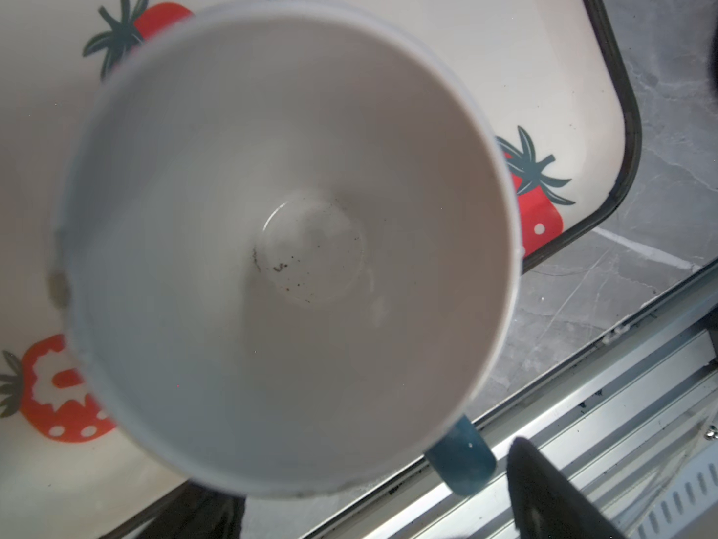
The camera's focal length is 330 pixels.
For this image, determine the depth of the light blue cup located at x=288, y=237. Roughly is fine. 15 centimetres
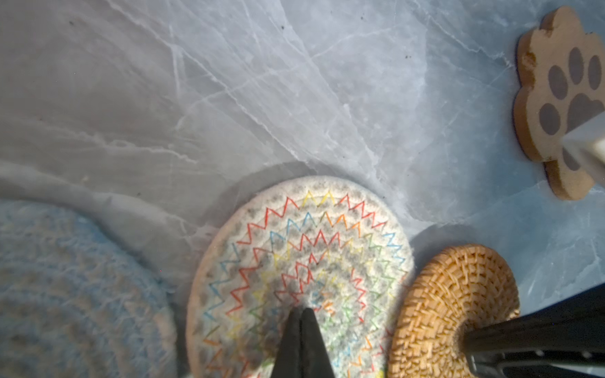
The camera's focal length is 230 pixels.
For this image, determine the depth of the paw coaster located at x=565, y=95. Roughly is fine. 16 centimetres
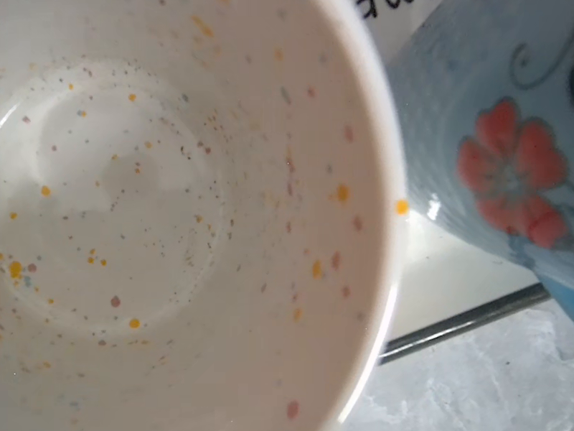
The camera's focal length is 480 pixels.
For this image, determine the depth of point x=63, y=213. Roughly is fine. 13 centimetres
